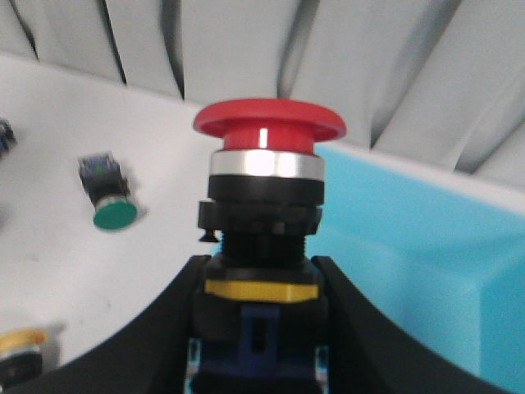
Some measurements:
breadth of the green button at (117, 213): 36 mm.
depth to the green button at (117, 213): 367 mm.
